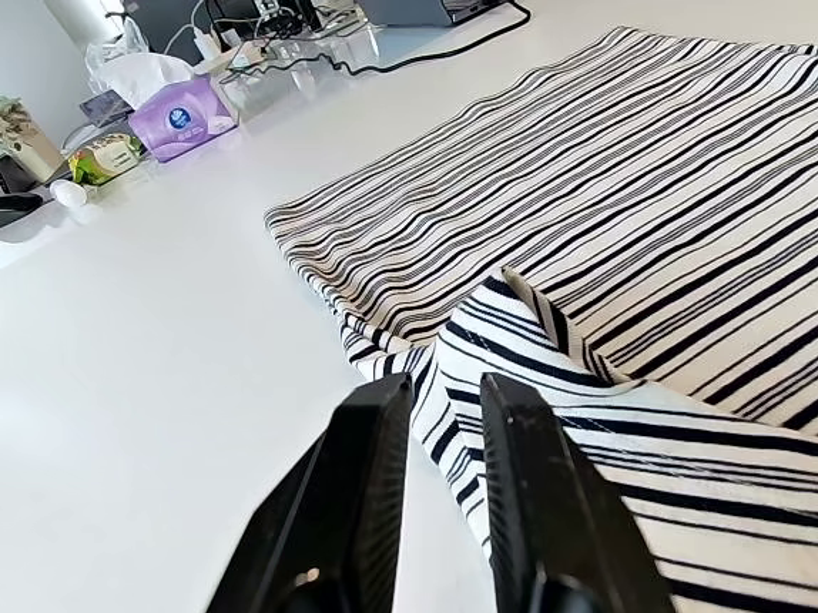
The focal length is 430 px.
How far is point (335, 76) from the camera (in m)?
0.59
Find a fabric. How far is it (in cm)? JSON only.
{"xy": [689, 203], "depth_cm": 20.3}
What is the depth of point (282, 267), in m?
0.28
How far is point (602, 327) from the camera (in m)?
0.17
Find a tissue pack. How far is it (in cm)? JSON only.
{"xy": [185, 114], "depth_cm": 55.6}
